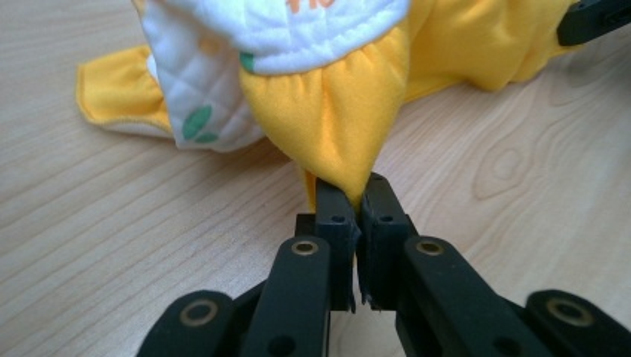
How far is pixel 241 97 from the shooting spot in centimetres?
12.0

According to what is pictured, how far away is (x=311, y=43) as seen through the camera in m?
0.083

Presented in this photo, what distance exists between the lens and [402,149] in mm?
166

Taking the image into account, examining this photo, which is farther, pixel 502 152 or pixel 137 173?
pixel 502 152

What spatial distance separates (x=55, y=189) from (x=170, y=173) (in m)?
0.045

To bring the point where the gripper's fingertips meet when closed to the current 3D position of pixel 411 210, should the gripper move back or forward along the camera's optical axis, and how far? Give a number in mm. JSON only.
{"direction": "forward", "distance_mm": 36}

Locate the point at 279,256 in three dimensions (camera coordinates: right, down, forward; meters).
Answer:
(-0.008, 0.017, 0.069)

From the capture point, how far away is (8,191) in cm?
12.9

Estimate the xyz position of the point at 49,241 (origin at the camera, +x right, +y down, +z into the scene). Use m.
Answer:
(-0.101, 0.024, 0.121)

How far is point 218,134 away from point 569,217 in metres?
0.171

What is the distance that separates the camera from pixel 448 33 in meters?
0.152

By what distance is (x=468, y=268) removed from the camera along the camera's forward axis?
64 millimetres

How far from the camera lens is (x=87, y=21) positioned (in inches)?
7.14

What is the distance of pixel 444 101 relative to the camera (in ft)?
0.617

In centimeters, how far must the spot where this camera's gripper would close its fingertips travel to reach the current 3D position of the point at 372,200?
2.6

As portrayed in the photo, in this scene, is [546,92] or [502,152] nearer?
[502,152]

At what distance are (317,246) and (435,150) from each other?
119 millimetres

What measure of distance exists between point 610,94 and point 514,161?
0.351 ft

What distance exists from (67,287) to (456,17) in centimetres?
19.2

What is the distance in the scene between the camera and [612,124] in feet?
0.645

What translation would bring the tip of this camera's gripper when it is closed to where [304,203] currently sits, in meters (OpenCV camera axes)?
(-0.015, 0.003, 0.030)

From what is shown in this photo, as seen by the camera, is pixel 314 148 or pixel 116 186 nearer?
pixel 314 148

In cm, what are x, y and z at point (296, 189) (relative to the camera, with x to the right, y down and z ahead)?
(-0.9, 0.5, 14.6)

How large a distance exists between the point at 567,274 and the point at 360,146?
0.125 meters

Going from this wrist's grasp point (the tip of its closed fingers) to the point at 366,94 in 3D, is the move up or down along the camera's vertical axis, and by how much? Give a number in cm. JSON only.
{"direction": "up", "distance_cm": 3.0}

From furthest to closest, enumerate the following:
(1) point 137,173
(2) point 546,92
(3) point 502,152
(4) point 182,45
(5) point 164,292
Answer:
(2) point 546,92
(3) point 502,152
(1) point 137,173
(5) point 164,292
(4) point 182,45

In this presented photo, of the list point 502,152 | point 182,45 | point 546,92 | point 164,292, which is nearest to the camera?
point 182,45
